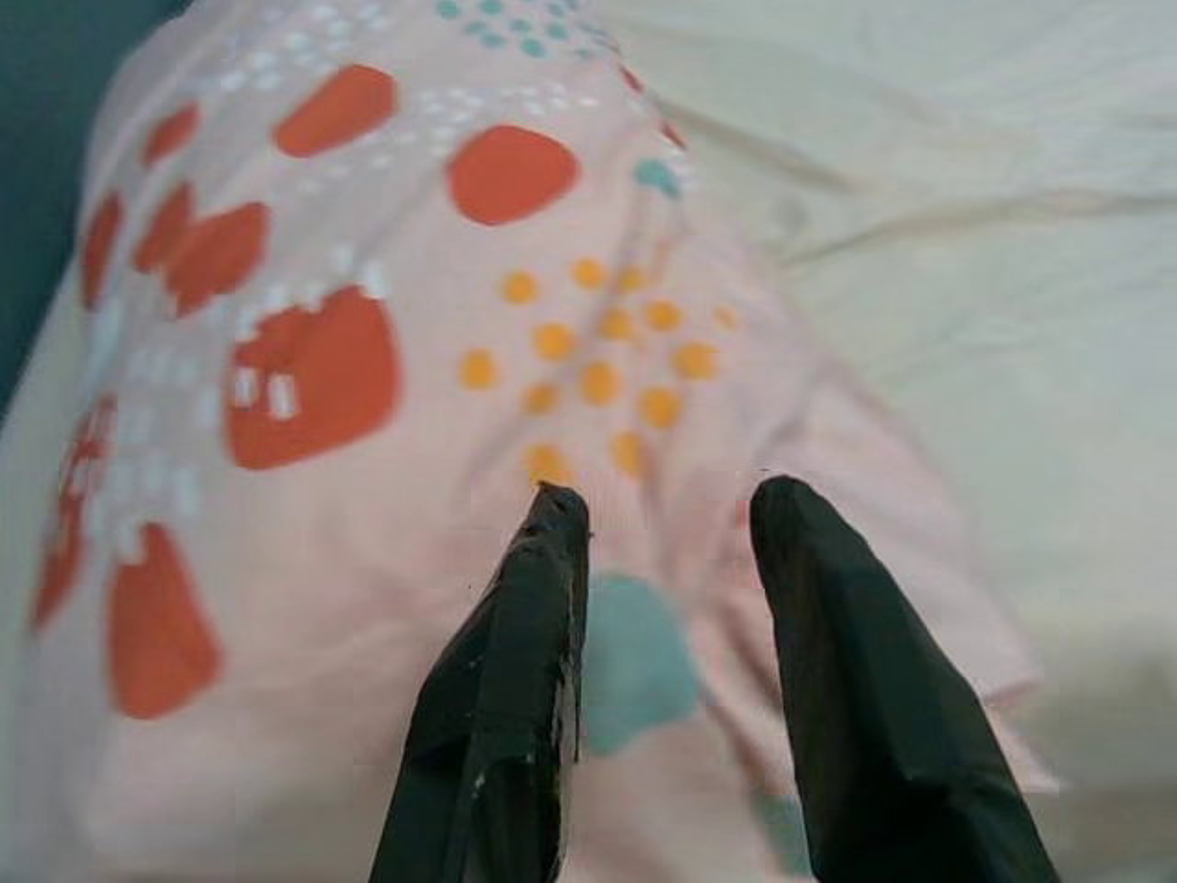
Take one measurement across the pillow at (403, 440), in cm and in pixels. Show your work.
Physical span ≈ 31.3 cm
Endpoints: (73, 439), (908, 442)
Apparent span = sqrt((908 - 73)^2 + (442 - 439)^2) = 835 px
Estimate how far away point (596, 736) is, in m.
0.216
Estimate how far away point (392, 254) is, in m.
0.273
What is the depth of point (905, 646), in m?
0.071
